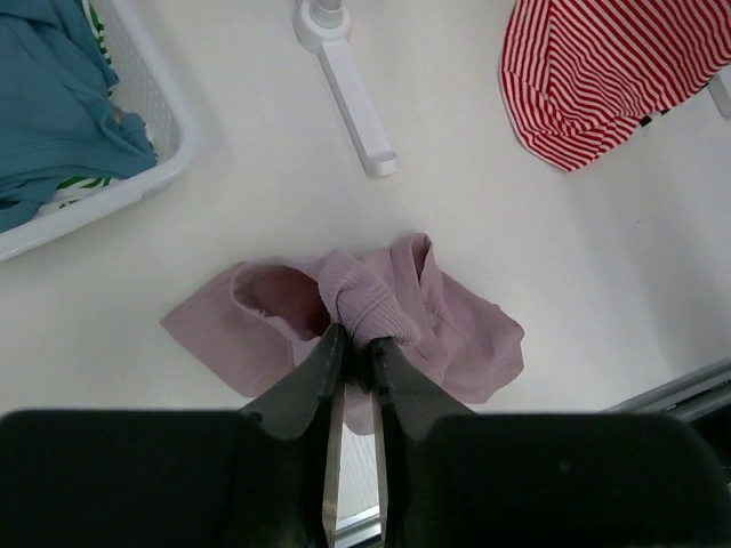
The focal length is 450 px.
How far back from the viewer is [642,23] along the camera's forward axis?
0.528 metres

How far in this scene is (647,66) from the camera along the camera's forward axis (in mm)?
536

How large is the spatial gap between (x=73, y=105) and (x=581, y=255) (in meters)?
0.519

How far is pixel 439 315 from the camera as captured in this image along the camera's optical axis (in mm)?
420

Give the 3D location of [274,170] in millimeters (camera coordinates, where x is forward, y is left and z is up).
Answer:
(447, 93, 108)

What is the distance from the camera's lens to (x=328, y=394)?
8.8 centimetres

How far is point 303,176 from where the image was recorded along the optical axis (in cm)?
45.2

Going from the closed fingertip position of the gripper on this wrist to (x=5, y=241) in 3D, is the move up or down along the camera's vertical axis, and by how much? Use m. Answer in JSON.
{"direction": "up", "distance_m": 0.043}

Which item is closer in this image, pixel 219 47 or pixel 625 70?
pixel 219 47

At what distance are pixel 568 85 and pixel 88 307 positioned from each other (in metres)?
0.577

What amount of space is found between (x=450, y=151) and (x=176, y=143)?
288 millimetres

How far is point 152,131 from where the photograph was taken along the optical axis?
391 millimetres

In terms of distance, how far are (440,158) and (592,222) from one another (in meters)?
0.198

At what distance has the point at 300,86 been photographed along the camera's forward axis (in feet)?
1.550

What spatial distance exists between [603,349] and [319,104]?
41.0 cm

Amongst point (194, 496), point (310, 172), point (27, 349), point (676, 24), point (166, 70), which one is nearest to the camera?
point (194, 496)

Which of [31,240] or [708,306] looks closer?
[31,240]

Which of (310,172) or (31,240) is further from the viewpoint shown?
(310,172)

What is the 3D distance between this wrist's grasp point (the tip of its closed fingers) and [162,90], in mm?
290

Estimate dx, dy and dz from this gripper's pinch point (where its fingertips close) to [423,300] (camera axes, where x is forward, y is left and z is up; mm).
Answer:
(276, -55, -2)

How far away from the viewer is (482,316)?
42.0 centimetres

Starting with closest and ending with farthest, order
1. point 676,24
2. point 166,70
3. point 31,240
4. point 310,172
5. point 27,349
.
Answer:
point 31,240 < point 166,70 < point 27,349 < point 310,172 < point 676,24

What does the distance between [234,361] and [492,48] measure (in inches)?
18.52

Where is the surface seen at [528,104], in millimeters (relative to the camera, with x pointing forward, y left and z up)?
(530, -193, 208)

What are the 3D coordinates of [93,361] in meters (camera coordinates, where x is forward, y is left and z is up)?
(0.376, 0.234, -0.071)

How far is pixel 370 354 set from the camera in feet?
0.414

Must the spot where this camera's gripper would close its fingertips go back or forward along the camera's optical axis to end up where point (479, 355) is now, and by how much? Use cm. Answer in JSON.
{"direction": "forward", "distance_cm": 25.2}
